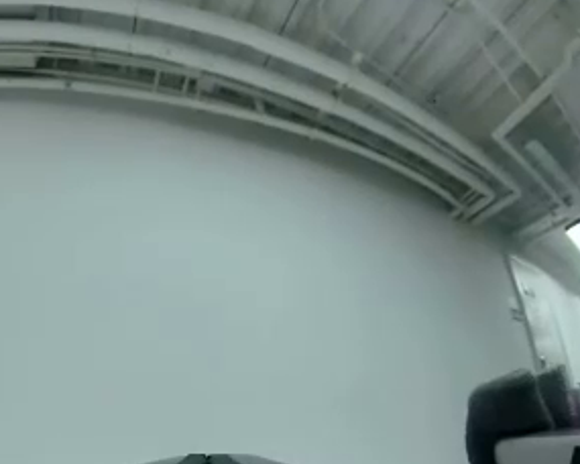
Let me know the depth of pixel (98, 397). 25 inches or so.
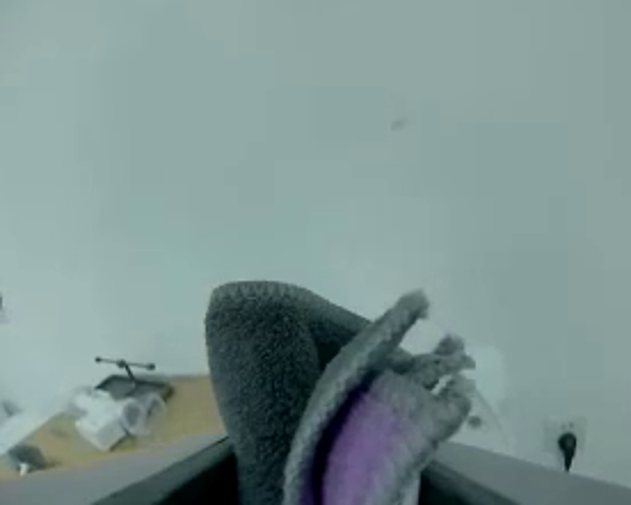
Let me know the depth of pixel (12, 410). 55 inches or so.
